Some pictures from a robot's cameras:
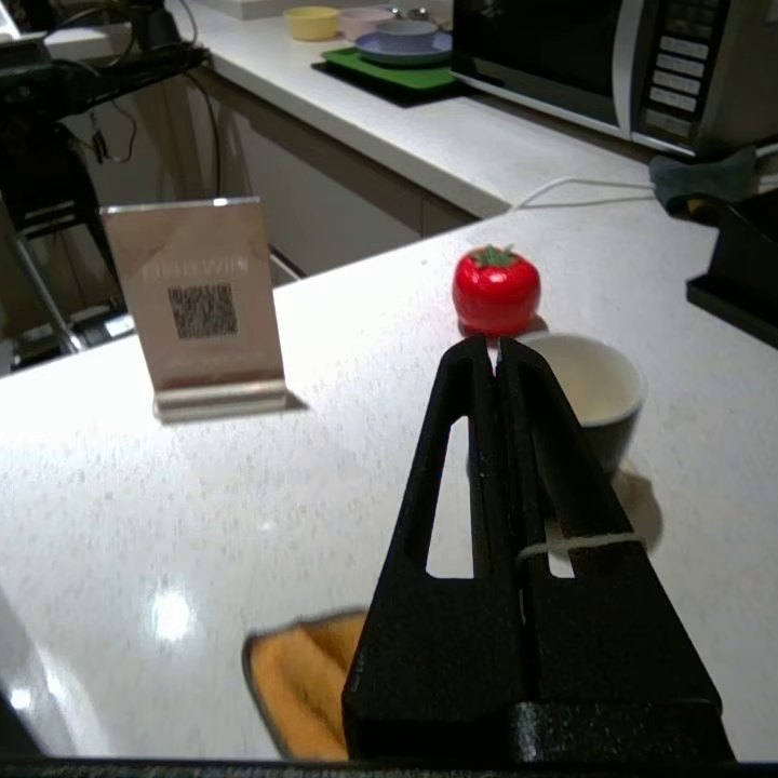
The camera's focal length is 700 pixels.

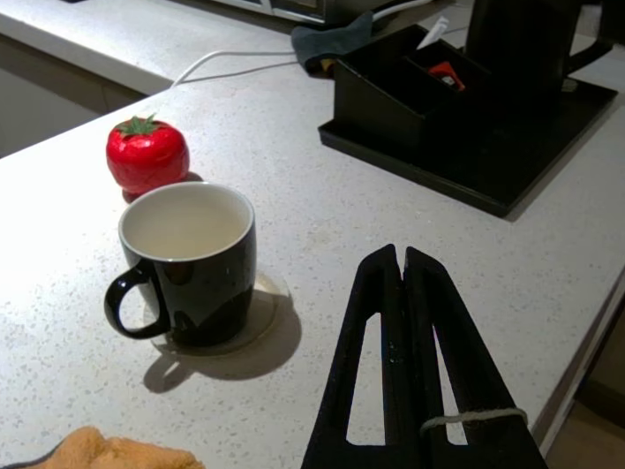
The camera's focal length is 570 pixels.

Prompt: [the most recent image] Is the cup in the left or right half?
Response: Left

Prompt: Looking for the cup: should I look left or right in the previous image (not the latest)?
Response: Right

